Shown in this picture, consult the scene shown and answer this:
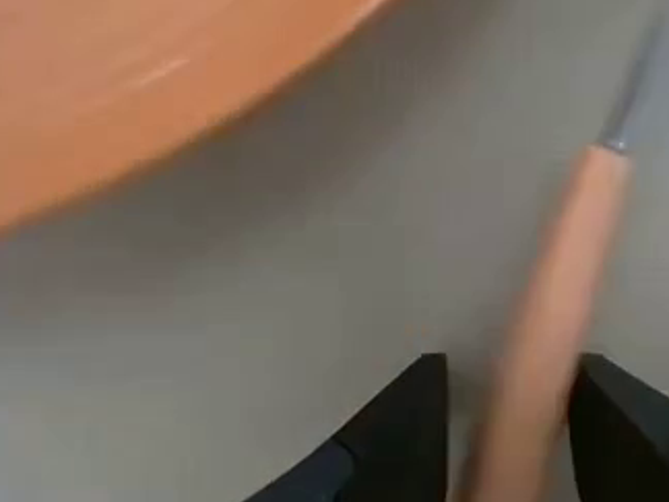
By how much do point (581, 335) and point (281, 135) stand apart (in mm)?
59

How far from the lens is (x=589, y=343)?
10.4cm

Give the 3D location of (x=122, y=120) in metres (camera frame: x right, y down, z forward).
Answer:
(-0.029, -0.018, 0.101)

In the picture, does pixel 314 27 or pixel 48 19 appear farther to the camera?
pixel 48 19

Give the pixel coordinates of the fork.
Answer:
(572,248)

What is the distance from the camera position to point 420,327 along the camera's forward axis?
0.358 feet

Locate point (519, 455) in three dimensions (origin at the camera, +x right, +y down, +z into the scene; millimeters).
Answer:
(28, 31, 98)

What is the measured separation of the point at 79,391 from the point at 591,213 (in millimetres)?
88

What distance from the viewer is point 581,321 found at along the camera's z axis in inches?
3.90

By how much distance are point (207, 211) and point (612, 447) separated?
0.240 ft

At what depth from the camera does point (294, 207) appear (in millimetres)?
114

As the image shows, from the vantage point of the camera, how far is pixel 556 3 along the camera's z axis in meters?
0.11

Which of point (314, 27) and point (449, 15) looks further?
point (449, 15)

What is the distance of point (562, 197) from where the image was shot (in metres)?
0.10

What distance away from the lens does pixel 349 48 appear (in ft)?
0.37

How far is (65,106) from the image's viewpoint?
0.11 metres
